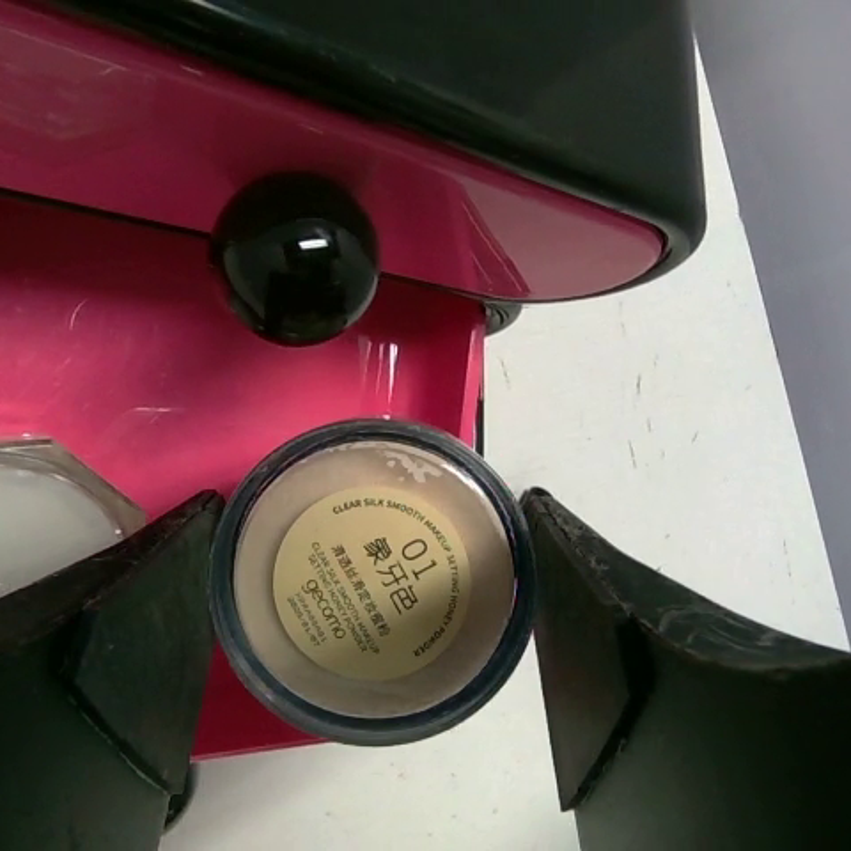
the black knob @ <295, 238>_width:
1.1 in
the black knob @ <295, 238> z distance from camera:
4.5 in
